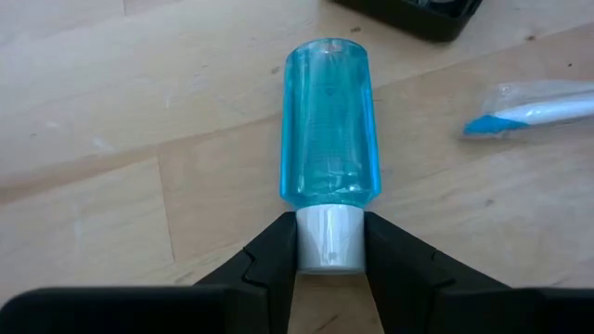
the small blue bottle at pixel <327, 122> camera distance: 10.1 cm
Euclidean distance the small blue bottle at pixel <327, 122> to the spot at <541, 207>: 8.0 cm
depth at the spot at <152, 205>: 11.3 cm
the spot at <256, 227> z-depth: 10.7 cm
